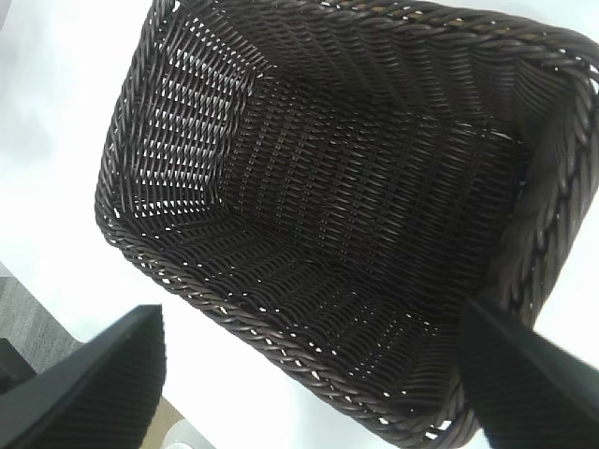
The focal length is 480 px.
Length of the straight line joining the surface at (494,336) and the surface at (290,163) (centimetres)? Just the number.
26

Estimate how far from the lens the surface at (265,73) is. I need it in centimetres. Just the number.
37

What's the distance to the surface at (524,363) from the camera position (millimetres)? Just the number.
90

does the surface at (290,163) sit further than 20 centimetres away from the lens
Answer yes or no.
yes

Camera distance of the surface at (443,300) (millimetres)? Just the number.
287

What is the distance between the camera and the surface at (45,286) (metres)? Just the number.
0.47

